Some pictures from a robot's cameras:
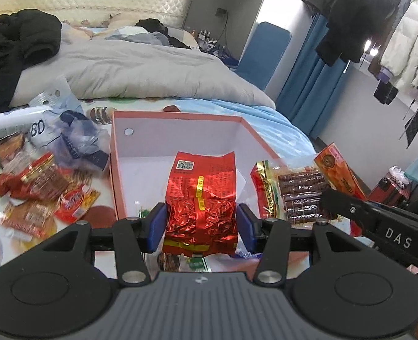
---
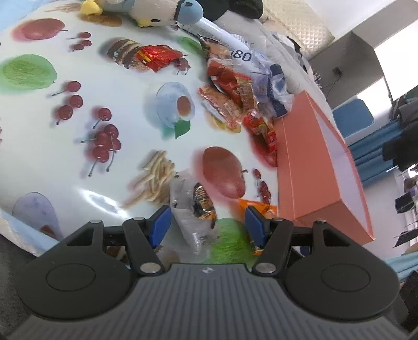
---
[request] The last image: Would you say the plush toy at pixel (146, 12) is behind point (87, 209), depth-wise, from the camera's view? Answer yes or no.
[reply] yes
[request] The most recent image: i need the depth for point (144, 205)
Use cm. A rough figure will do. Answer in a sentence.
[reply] Along the camera's viewing axis, point (144, 205) is 18 cm out.
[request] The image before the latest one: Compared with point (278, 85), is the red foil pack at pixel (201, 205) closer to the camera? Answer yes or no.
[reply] yes
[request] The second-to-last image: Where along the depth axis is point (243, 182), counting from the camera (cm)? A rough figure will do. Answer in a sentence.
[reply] Relative to the camera, point (243, 182) sits at a depth of 54 cm.
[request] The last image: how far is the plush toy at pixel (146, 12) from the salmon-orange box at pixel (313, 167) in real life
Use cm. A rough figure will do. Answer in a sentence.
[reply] The distance of the salmon-orange box at pixel (313, 167) from the plush toy at pixel (146, 12) is about 44 cm.
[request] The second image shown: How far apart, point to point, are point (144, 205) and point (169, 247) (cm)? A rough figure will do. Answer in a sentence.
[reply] The estimated distance from point (169, 247) to point (144, 205) is 5 cm.
